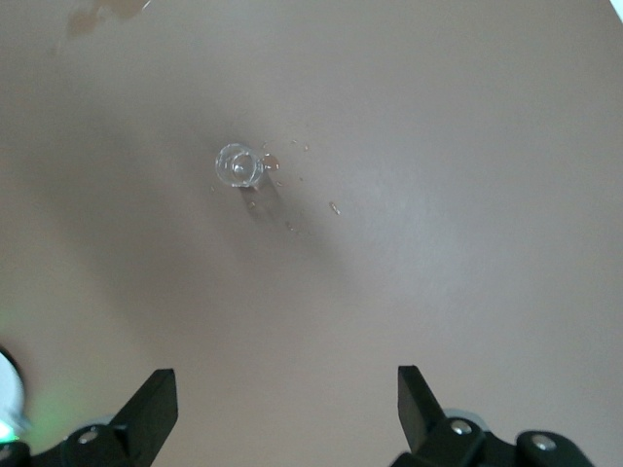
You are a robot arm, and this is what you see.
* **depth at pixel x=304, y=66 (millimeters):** 499
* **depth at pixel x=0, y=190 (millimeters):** 551
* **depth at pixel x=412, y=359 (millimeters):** 525
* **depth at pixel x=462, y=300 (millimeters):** 511
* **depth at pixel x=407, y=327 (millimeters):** 521
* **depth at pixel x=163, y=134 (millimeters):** 523
